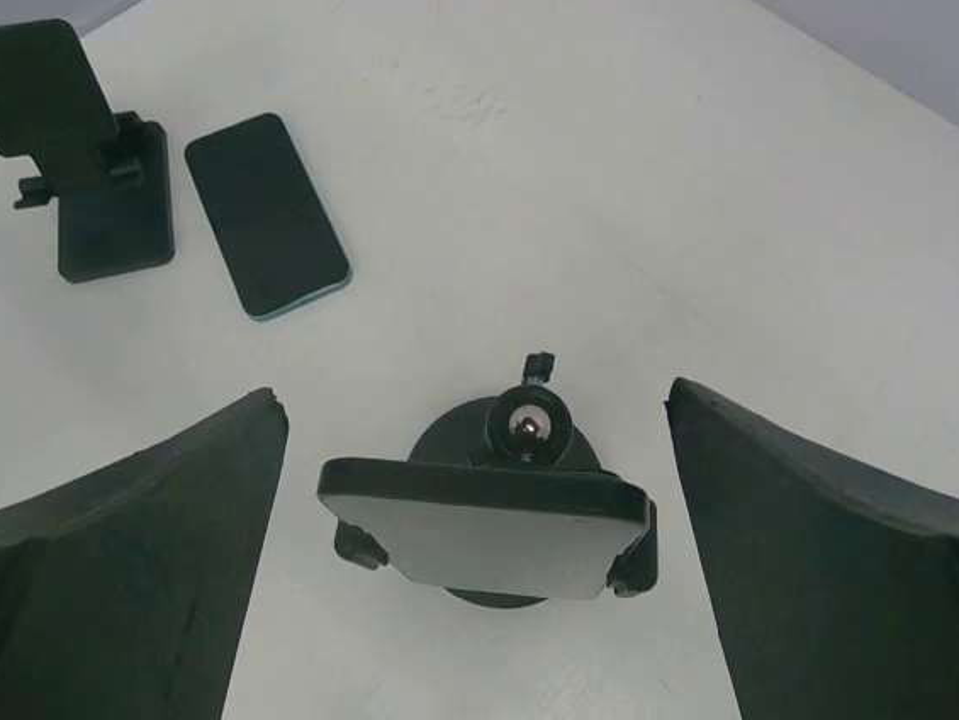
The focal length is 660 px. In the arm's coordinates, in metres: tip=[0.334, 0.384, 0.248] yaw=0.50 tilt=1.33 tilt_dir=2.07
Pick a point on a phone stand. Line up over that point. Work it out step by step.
Phone stand: pixel (528, 421)
Going straight down, the gripper lands at: (474, 538)
Gap right in the image ≈ 0.017 m
Gap up in the image ≈ 0.012 m
Image right, in the arm's axes = (cos(yaw), sin(yaw)) = (cos(0.50), sin(0.50)) = (0.878, 0.479)
Image up, in the arm's axes = (-sin(yaw), cos(yaw)) = (-0.479, 0.878)
Move = gap right × image right + gap up × image up = 0.017 × (0.878, 0.479) + 0.012 × (-0.479, 0.878) = (0.009, 0.019) m
New position = tip + move = (0.334, 0.384) + (0.009, 0.019) = (0.343, 0.403) m
Length of the move = √(0.009² + 0.019²) = 0.021 m
Lined up already (within 0.02 m)? 0.021 ≥ 0.02, so no
